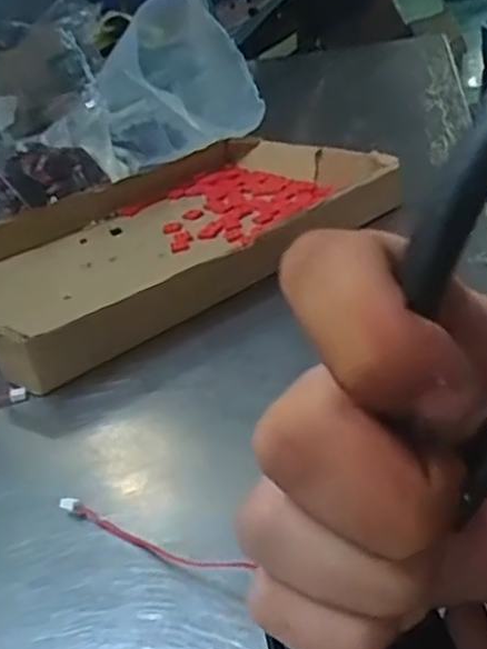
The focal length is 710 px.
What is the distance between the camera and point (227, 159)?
26.58 inches

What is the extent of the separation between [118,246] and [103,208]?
0.07m

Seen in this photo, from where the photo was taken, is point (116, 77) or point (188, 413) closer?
point (188, 413)

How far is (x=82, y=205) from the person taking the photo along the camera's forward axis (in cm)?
62.3

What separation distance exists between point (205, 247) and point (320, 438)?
1.406ft

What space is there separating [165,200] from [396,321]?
1.779 feet

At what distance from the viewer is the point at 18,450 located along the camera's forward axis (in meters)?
0.39

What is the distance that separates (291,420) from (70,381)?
0.30 meters

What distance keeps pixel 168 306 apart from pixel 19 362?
92 millimetres

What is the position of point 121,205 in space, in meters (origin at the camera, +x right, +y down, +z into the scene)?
(-0.106, -0.103, 0.640)

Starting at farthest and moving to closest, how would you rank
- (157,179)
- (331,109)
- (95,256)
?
1. (331,109)
2. (157,179)
3. (95,256)

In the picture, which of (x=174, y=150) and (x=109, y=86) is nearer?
(x=109, y=86)

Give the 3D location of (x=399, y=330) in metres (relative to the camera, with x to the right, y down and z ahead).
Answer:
(0.028, 0.001, 0.126)

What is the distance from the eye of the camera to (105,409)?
38.8 centimetres

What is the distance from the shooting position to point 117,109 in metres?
0.73

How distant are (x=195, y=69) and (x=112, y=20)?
0.55 metres

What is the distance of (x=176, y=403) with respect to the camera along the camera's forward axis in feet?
1.31

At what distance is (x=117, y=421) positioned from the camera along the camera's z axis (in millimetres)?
394

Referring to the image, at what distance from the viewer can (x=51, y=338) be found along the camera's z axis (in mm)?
388

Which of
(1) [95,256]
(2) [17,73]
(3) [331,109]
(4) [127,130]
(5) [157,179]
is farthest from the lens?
(3) [331,109]

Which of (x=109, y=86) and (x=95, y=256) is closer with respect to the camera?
(x=95, y=256)

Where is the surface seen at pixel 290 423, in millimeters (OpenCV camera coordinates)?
(9, 19, 132)

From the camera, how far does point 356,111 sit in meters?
1.39
